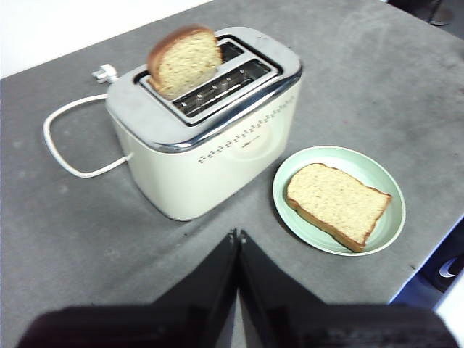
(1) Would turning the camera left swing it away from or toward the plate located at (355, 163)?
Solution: away from
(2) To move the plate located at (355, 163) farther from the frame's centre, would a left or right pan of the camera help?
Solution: left
